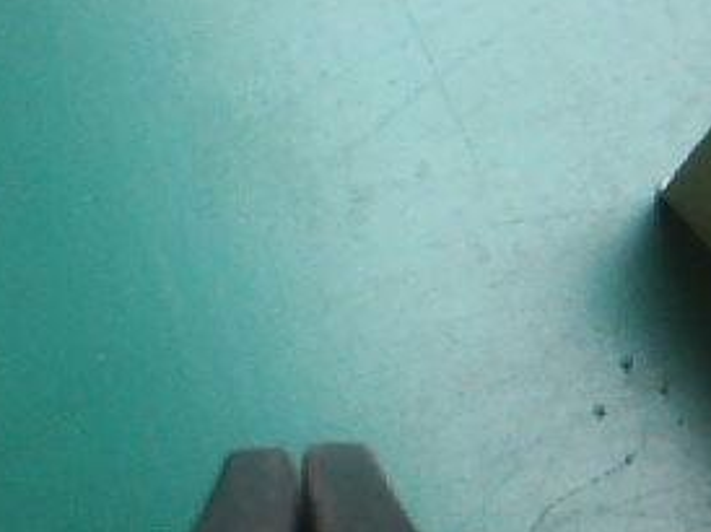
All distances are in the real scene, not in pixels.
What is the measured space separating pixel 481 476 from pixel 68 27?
16.0 cm

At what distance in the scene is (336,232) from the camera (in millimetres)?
329

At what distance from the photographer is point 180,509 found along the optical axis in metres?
0.317

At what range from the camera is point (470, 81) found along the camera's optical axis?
0.336 m

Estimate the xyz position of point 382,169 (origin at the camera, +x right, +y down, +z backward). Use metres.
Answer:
(0.007, -0.025, -0.332)

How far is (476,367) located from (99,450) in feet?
0.315

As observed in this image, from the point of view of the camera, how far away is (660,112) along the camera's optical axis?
13.12 inches

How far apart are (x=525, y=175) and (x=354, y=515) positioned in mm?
237

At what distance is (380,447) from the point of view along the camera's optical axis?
0.319 meters

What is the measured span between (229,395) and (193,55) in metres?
0.091

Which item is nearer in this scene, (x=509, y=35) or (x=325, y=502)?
(x=325, y=502)

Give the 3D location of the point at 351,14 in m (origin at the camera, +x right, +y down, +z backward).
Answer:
(-0.001, -0.067, -0.340)

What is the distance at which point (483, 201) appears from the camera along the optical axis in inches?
12.98

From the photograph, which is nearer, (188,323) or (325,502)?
(325,502)

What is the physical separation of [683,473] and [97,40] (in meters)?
0.186

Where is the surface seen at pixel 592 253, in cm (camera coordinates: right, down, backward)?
(6.0, -0.3, -32.7)

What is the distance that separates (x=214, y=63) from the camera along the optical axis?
1.107 feet

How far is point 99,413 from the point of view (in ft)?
1.054

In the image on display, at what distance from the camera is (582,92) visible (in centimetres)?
33.5

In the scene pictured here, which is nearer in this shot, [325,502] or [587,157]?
[325,502]

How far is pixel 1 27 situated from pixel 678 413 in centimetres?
20.2
